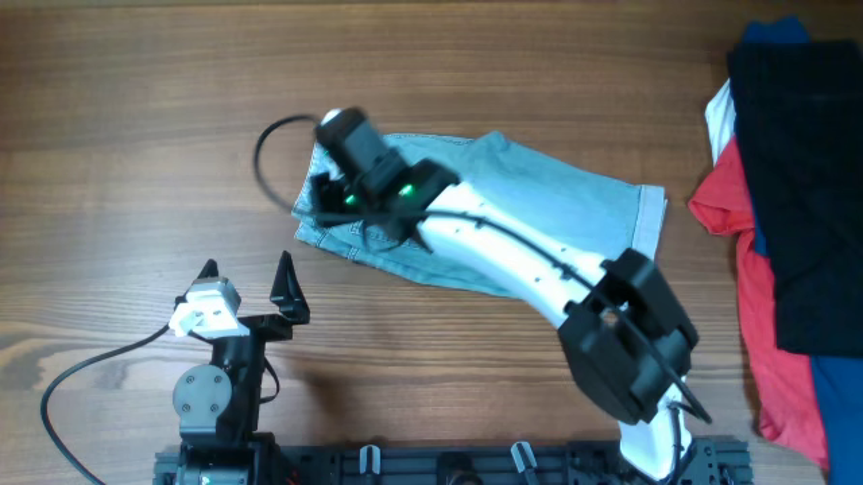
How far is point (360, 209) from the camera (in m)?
0.70
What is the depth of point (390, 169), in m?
0.63
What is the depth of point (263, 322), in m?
0.68
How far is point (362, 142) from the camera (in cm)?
61.0
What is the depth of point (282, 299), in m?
0.68
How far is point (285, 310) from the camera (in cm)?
70.2
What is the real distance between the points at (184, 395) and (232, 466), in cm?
9.8
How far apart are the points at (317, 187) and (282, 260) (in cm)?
9.6
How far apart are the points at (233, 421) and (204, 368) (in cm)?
6.9
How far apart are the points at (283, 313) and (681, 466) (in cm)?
47.3
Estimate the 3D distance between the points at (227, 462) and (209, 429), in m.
0.07
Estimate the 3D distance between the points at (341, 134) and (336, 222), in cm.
15.8
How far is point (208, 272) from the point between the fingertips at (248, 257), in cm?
5.1
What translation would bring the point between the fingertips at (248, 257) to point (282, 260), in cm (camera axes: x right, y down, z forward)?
4.8, 0.3, -2.6
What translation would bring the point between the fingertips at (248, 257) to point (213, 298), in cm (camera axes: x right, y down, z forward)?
-4.5, 5.0, 0.4
